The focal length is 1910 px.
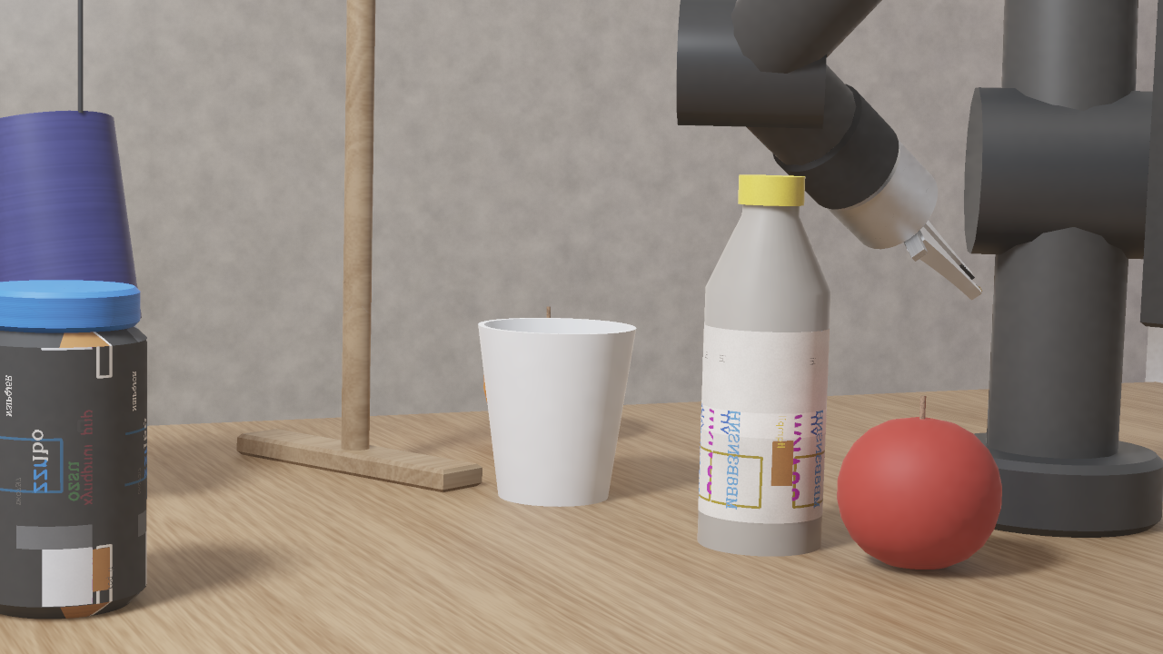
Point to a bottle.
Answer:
[764,381]

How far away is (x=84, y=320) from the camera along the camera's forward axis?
0.708 metres

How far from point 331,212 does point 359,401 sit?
3056mm

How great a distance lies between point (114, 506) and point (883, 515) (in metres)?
0.318

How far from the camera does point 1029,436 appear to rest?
933 mm

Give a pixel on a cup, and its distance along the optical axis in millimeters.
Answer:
(555, 406), 944 millimeters

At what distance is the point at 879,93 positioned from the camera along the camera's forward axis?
4334 millimetres

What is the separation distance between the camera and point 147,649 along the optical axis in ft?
2.230

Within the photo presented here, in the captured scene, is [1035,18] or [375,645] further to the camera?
[1035,18]

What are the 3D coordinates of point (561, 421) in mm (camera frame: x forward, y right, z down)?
(946, -10, 47)

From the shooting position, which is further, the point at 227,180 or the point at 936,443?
the point at 227,180

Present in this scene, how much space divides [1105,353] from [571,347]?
0.854 ft

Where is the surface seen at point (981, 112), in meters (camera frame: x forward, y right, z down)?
(0.920, 0.193, -0.104)

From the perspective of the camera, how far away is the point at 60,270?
2.860 ft

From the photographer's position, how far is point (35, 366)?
0.702m

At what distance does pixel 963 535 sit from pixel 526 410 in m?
0.238

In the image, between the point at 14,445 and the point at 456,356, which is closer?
the point at 14,445

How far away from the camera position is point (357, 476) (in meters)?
1.025

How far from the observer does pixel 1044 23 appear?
3.030ft
